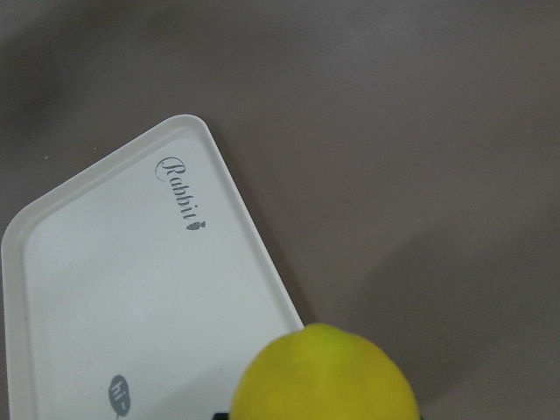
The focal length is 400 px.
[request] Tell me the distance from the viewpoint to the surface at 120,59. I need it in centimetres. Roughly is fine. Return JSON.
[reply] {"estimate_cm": 46}
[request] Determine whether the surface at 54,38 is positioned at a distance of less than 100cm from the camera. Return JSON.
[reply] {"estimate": true}
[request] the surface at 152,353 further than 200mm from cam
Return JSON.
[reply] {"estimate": true}
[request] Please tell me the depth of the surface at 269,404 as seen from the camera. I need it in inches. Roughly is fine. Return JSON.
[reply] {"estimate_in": 5}
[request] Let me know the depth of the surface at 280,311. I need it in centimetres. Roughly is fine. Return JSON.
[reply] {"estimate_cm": 27}
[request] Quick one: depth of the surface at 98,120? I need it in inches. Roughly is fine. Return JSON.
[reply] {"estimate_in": 17}
